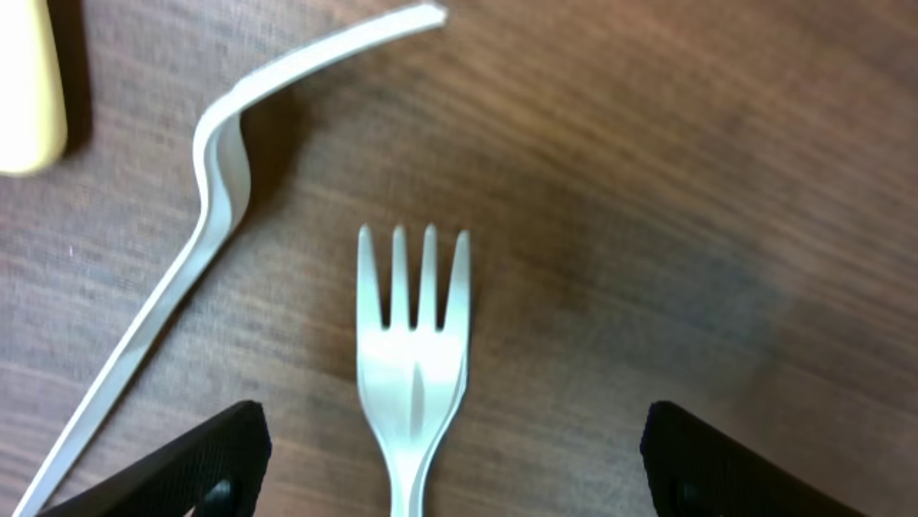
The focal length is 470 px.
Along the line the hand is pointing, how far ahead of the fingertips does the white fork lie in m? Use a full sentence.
To be level with the white fork, the gripper must still advance 0.019 m.

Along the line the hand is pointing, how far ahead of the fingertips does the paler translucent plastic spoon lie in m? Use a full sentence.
To be level with the paler translucent plastic spoon, the gripper must still advance 0.023 m.

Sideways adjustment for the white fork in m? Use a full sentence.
The arm's lateral step to align the jaws with the white fork is 0.011 m to the left.

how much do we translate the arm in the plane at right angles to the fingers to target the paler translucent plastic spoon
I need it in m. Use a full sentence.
Getting the TCP in line with the paler translucent plastic spoon takes 0.048 m to the left and 0.049 m up.

